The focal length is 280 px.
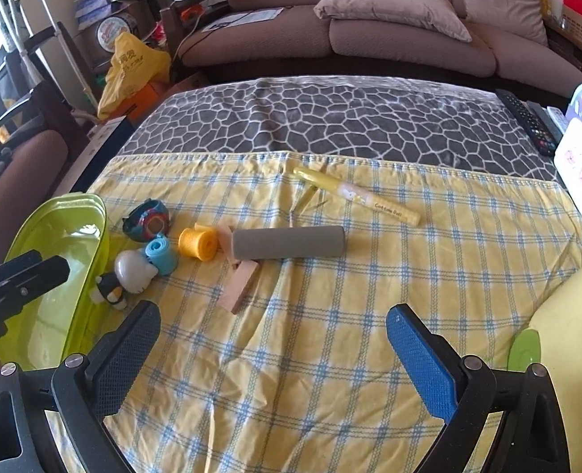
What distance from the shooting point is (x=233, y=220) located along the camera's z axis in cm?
28.9

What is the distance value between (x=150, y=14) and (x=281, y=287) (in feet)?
6.028

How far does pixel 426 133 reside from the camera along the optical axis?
337 millimetres

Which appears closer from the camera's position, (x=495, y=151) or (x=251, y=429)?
(x=251, y=429)

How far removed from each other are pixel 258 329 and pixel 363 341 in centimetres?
8.7

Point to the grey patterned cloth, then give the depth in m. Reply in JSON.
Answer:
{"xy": [347, 123], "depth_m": 0.366}

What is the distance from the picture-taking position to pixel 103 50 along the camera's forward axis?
1063 mm

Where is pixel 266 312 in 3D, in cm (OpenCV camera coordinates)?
(-2.0, 6.5, 22.8)

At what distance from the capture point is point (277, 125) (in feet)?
1.247

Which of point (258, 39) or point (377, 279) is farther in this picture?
point (258, 39)

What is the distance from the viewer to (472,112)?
35.8 centimetres

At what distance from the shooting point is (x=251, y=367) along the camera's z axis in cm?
20.0

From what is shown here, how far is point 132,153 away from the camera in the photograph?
0.406 m

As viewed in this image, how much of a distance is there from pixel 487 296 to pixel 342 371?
15.2 centimetres

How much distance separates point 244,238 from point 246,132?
213mm

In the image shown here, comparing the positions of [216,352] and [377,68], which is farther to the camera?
[377,68]

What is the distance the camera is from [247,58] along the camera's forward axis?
849mm

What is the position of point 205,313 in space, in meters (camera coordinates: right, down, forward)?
(-0.076, 0.070, 0.233)
